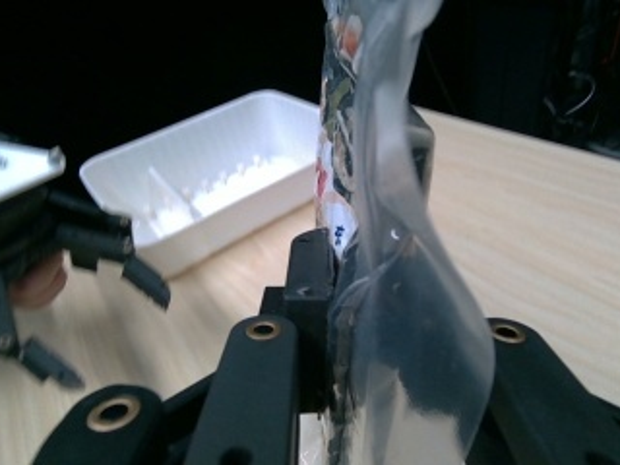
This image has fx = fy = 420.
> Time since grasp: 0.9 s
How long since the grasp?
0.9 s
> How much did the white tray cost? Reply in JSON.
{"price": null, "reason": "can't tell from the photo"}
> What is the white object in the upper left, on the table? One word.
Tray
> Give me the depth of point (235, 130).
526 mm
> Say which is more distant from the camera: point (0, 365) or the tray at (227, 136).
the tray at (227, 136)
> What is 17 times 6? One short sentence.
17 times 6 is 102.
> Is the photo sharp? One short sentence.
No, the photo looks rather soft and blurry.
